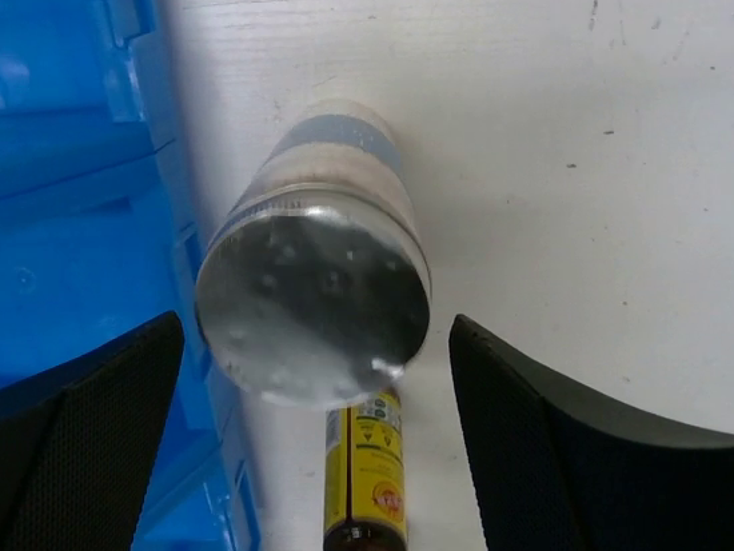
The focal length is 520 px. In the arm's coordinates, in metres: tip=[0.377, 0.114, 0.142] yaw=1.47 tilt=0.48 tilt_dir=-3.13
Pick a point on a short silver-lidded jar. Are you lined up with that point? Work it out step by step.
Short silver-lidded jar: at (314, 282)
Going straight down, the gripper lands at: (314, 324)
Error right in the image ~ 0.003 m
Error up in the image ~ 0.023 m
Image right, in the arm's axes = (cos(yaw), sin(yaw)) = (cos(1.47), sin(1.47)) = (0.101, 0.995)
Image up, in the arm's axes = (-sin(yaw), cos(yaw)) = (-0.995, 0.101)
Move = error right * image right + error up * image up = 0.003 * (0.101, 0.995) + 0.023 * (-0.995, 0.101) = (-0.023, 0.005) m
New position = tip + move = (0.377, 0.114) + (-0.023, 0.005) = (0.354, 0.119) m
Length of the move = sqrt((-0.023)**2 + 0.005**2) = 0.024 m
Lined up (within 0.02 m)? 0.024 >= 0.02, so no
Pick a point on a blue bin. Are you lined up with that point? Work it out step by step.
Blue bin: at (52, 231)
Going straight down, the gripper lands at: (314, 324)
Error right in the image ~ -0.155 m
Error up in the image ~ -0.021 m, after correcting for the viewing angle (in raw pixels, the point is above the landing spot)
Image right, in the arm's axes = (cos(yaw), sin(yaw)) = (cos(1.47), sin(1.47)) = (0.101, 0.995)
Image up, in the arm's axes = (-sin(yaw), cos(yaw)) = (-0.995, 0.101)
Move = error right * image right + error up * image up = -0.155 * (0.101, 0.995) + (-0.021) * (-0.995, 0.101) = (0.005, -0.156) m
New position = tip + move = (0.377, 0.114) + (0.005, -0.156) = (0.382, -0.042) m
Length of the move = sqrt(0.005**2 + (-0.156)**2) = 0.156 m
Lined up (within 0.02 m)? 0.156 >= 0.02, so no
